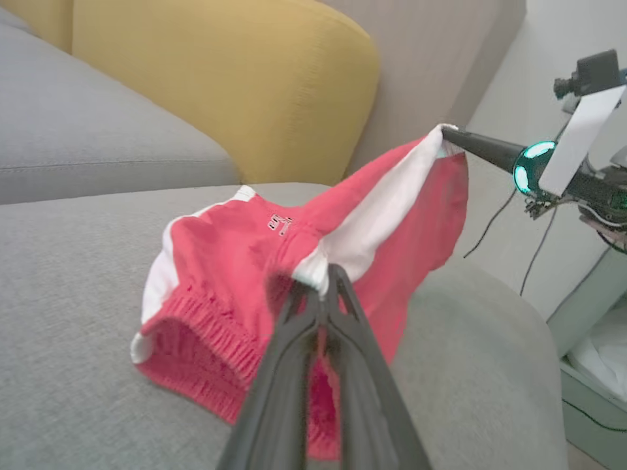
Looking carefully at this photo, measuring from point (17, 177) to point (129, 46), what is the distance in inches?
26.05

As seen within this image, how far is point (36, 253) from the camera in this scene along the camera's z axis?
225 millimetres

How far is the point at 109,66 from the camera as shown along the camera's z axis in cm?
94.5

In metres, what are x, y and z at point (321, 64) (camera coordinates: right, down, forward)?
(0.016, -0.360, 0.684)

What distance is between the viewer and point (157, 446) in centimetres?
14.1

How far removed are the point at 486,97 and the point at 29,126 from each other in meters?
1.055

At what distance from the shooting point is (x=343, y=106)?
2.623 feet

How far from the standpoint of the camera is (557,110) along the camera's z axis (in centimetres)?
83.8

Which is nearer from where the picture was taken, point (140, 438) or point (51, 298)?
point (140, 438)

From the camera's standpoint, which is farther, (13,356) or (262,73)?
(262,73)

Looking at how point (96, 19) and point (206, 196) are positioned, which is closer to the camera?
point (206, 196)

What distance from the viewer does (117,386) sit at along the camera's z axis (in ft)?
0.520

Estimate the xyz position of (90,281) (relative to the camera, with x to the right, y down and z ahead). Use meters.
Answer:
(-0.152, 0.031, 0.216)

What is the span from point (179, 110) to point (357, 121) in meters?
0.453

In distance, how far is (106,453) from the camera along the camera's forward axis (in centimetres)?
13.2

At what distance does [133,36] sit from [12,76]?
354 mm

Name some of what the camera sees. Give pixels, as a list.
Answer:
- garment (215, 261)

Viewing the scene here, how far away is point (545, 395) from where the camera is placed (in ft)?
0.969
